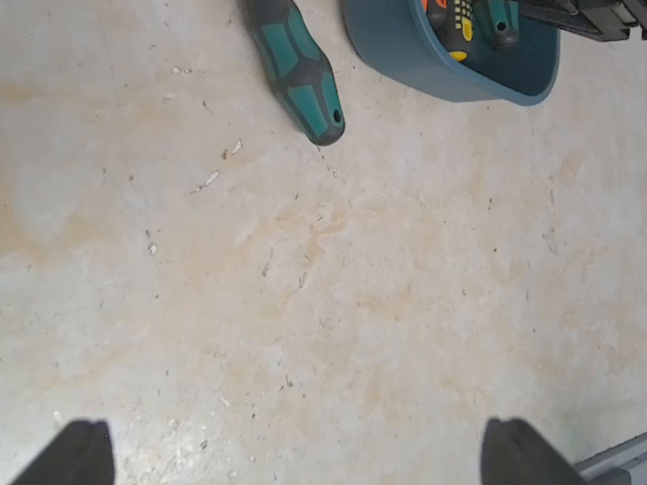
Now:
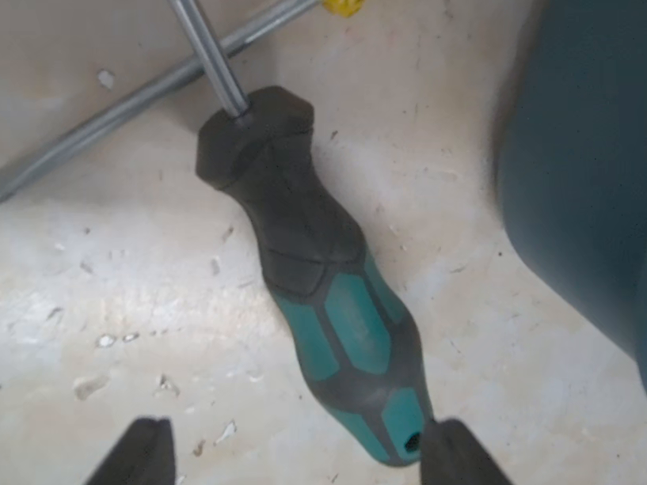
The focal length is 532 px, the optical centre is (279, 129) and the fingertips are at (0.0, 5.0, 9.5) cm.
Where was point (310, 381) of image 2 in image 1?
[278, 87]
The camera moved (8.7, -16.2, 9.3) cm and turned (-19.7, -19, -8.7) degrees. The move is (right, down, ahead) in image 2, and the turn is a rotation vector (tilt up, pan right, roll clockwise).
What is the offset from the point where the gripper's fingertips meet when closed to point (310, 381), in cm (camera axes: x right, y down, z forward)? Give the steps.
In image 1: (278, 87)
Lens distortion: small
Corrected for the turn = (278, 87) rotated by (19.7, 19, 8.7) degrees = (495, -105)
Shift in y = -105 − 381 = -486 px
Pixels from centre = -105 − 129 = -234 px
Depth = (focal length × move down − pixels from centre × move ahead) / shift = (532 × (-16.2) − (-234) × 9.3) / (-486) = (-8618.4 − (-2176.2)) / (-486) = -6442.2 / (-486) = 13.3 cm
Right of the camera ≈ 0.7 cm
Down from the camera ≈ 5.9 cm
Offset = (right, down, depth) − fingertips = (0.7, 5.9, 13.3) − (0.0, 5.0, 9.5) = (0.7, 0.9, 3.8) cm
Between the fingers? no
